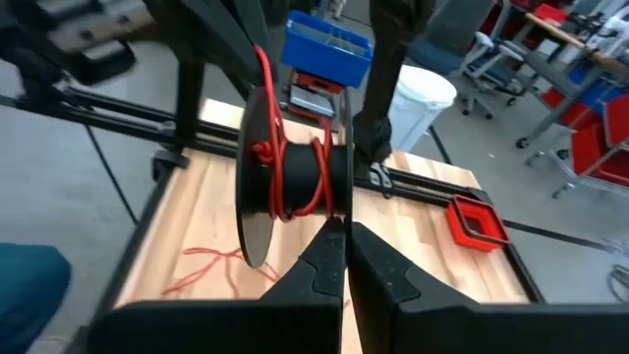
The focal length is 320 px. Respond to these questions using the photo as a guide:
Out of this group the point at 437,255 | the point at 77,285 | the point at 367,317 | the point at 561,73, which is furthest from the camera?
the point at 561,73

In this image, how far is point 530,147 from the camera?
3.269m

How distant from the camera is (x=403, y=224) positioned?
2.218 feet

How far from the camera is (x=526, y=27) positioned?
3.409 m

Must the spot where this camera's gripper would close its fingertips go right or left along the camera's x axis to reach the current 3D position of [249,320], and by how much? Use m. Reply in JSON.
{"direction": "left", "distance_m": 0.018}

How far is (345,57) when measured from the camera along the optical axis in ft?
6.323

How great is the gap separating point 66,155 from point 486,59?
3.583 m

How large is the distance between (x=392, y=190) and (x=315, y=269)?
0.674m

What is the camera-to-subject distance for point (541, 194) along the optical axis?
2682 millimetres

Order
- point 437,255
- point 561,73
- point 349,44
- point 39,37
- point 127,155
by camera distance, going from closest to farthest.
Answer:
point 39,37, point 437,255, point 127,155, point 349,44, point 561,73

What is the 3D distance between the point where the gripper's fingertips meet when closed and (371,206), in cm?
58.4

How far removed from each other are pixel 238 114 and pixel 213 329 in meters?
0.750

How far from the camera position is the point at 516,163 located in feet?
9.639

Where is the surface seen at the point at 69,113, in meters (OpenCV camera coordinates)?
(-0.442, -0.116, 0.563)

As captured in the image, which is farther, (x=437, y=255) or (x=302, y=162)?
(x=437, y=255)

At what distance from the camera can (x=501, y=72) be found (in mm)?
3266

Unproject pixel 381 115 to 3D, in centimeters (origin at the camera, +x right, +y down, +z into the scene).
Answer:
(12.0, -11.5, 58.0)

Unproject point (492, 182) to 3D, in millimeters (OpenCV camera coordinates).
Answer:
(1429, 30, 2556)

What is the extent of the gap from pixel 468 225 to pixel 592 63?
128.50 inches

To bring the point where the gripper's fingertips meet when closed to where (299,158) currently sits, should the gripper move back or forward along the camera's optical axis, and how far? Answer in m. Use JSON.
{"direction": "forward", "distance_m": 0.018}

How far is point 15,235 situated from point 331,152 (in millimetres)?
1445

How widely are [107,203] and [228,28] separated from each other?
1.424 meters

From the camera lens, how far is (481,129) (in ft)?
10.556

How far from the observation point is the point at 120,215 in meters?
1.276

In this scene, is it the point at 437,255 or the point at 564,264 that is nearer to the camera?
the point at 437,255

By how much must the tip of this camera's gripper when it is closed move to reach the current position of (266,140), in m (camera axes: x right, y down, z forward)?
(-0.031, -0.035, 0.024)

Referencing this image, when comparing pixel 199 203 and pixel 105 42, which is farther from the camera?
pixel 199 203
